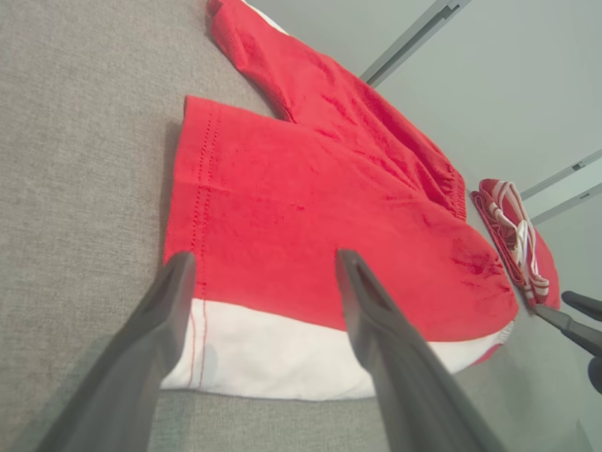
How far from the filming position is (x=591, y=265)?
132.1 cm

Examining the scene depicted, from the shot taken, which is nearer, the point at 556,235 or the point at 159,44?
the point at 159,44

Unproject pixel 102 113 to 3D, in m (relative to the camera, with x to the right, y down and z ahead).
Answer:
(-0.095, -0.054, 0.167)

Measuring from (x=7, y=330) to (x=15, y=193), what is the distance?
0.050 metres

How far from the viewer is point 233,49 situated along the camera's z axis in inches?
10.39

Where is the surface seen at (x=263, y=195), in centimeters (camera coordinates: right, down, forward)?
(-2.0, -1.6, 19.3)

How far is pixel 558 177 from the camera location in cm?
148.0

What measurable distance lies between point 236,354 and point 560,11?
40.54 inches

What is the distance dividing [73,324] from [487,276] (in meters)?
0.309

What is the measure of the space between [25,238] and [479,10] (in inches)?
35.96

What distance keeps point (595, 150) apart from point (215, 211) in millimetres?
1629

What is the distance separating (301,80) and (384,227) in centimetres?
14.0

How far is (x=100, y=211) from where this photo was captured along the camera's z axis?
0.147 m

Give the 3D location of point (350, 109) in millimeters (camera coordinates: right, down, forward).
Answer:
(46, -109, 346)

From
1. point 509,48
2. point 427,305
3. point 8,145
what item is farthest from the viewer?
point 509,48

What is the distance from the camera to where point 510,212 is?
1.677 feet

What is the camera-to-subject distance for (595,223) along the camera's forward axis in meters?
1.344

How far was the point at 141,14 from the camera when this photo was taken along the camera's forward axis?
0.224 m

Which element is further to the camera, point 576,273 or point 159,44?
point 576,273

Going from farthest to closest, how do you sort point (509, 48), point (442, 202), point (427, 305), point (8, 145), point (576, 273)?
point (576, 273) → point (509, 48) → point (442, 202) → point (427, 305) → point (8, 145)

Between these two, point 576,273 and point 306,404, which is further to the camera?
point 576,273

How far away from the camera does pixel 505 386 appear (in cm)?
37.4

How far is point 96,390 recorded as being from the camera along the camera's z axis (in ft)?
0.207
